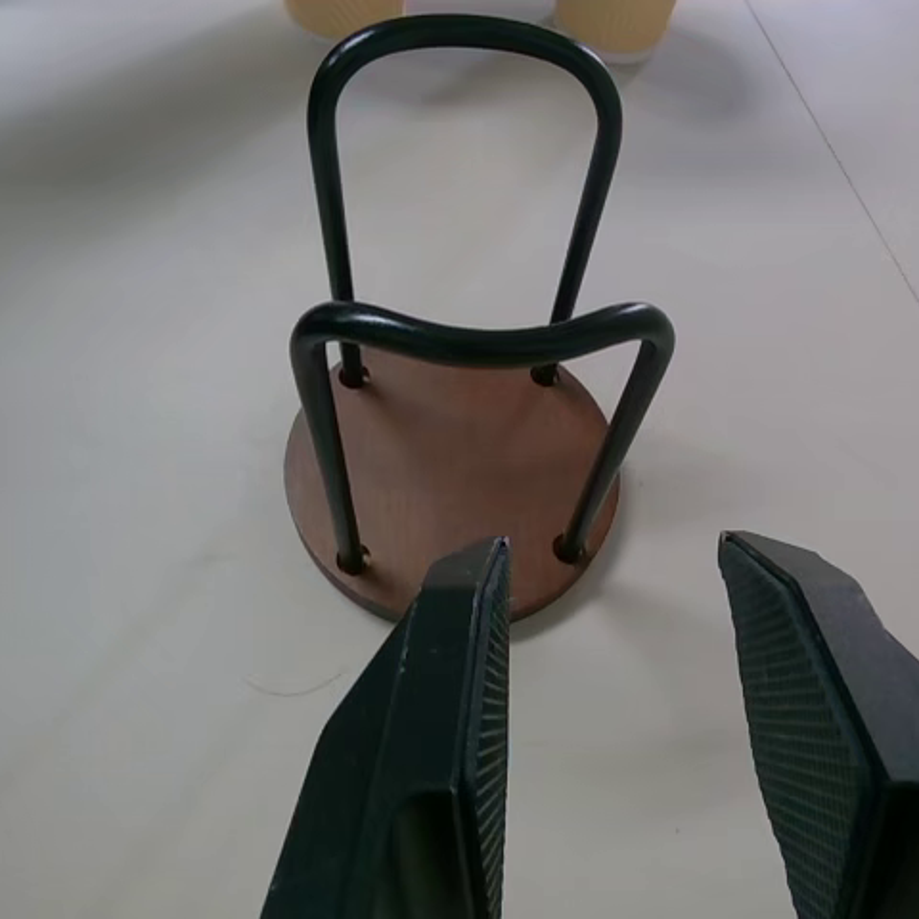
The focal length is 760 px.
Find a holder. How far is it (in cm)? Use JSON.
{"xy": [473, 448], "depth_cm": 22.7}
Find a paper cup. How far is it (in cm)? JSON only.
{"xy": [623, 29], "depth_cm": 35.2}
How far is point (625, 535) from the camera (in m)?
0.235
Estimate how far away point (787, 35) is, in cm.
40.1
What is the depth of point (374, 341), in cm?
11.4
